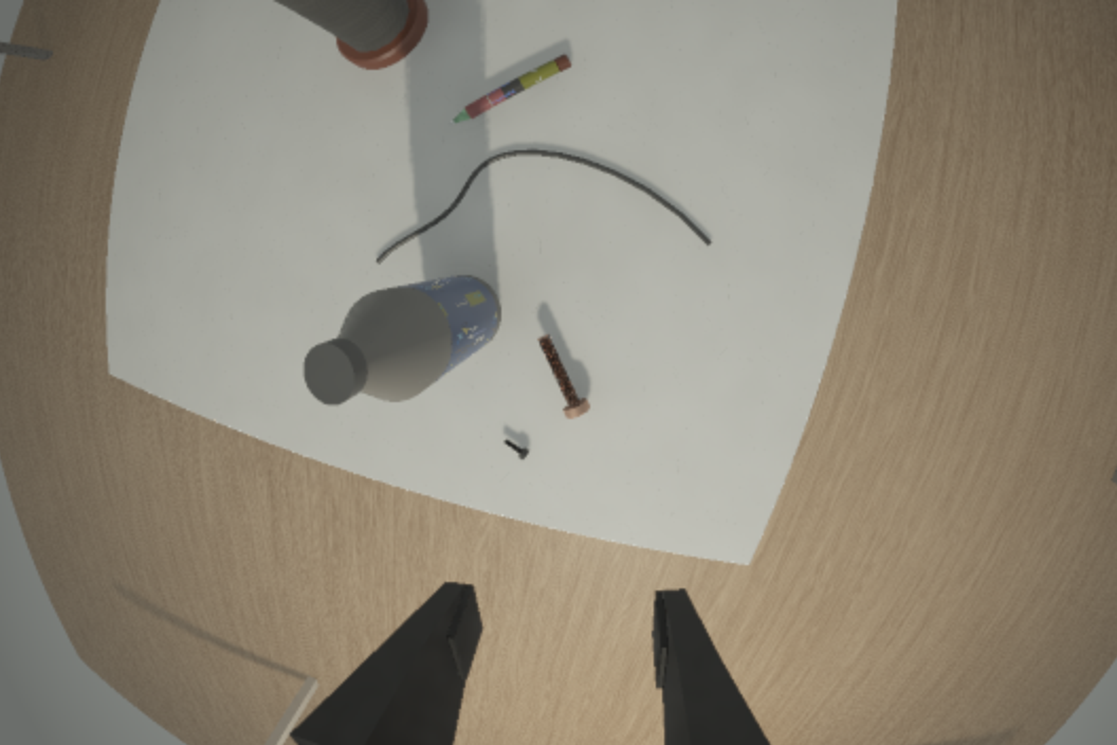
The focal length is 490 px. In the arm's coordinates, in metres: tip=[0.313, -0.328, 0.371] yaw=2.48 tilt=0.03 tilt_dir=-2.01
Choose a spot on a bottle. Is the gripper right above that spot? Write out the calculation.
Bottle: at (403, 339)
Going straight down, the gripper lands at: (605, 347)
Offset right in the image ≈ -0.100 m
Offset up in the image ≈ 0.039 m
Image right, in the arm's axes = (cos(yaw), sin(yaw)) = (cos(2.48), sin(2.48)) = (-0.789, 0.614)
Image up, in the arm's axes = (-sin(yaw), cos(yaw)) = (-0.614, -0.789)
Move = offset right × image right + offset up × image up = -0.100 × (-0.789, 0.614) + 0.039 × (-0.614, -0.789) = (0.055, -0.092) m
Target = tip + move = (0.313, -0.328) + (0.055, -0.092) = (0.368, -0.420) m
Length of the move = √(0.055² + (-0.092)²) = 0.107 m
Lined up (within 0.02 m)? 0.107 ≥ 0.02, so no
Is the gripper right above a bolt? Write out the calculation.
Bolt: at (563, 379)
Going straight down, the gripper lands at: (605, 347)
Offset right in the image ≈ -0.034 m
Offset up in the image ≈ -0.024 m
Image right, in the arm's axes = (cos(yaw), sin(yaw)) = (cos(2.48), sin(2.48)) = (-0.789, 0.614)
Image up, in the arm's axes = (-sin(yaw), cos(yaw)) = (-0.614, -0.789)
Move = offset right × image right + offset up × image up = -0.034 × (-0.789, 0.614) + (-0.024) × (-0.614, -0.789) = (0.042, -0.002) m
Target = tip + move = (0.313, -0.328) + (0.042, -0.002) = (0.355, -0.330) m
Length of the move = √(0.042² + (-0.002)²) = 0.042 m
Lined up (within 0.02 m)? 0.042 ≥ 0.02, so no
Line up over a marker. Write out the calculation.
Marker: at (513, 87)
Going straight down, the gripper lands at: (605, 347)
Offset right in the image ≈ -0.073 m
Offset up in the image ≈ 0.222 m
Image right, in the arm's axes = (cos(yaw), sin(yaw)) = (cos(2.48), sin(2.48)) = (-0.789, 0.614)
Image up, in the arm's axes = (-sin(yaw), cos(yaw)) = (-0.614, -0.789)
Move = offset right × image right + offset up × image up = -0.073 × (-0.789, 0.614) + 0.222 × (-0.614, -0.789) = (-0.079, -0.220) m
Target = tip + move = (0.313, -0.328) + (-0.079, -0.220) = (0.234, -0.548) m
Length of the move = √((-0.079)² + (-0.220)²) = 0.234 m
Lined up before moving (within 0.02 m)? 0.234 ≥ 0.02, so no
